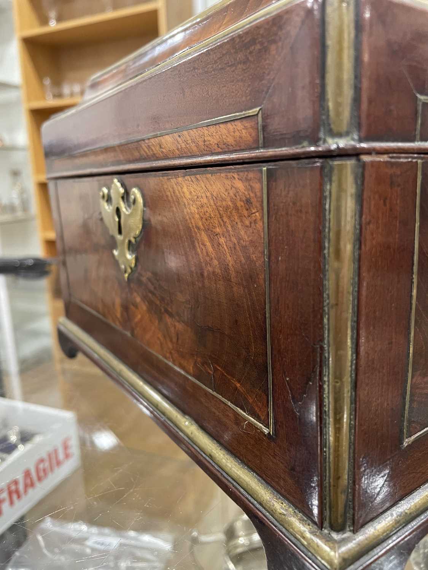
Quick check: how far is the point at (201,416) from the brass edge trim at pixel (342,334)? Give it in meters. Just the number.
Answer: 0.069
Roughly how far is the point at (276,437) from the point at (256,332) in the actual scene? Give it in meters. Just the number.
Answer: 0.029
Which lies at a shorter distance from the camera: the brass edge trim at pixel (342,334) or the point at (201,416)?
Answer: brass edge trim at pixel (342,334)
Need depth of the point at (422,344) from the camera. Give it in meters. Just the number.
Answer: 0.166
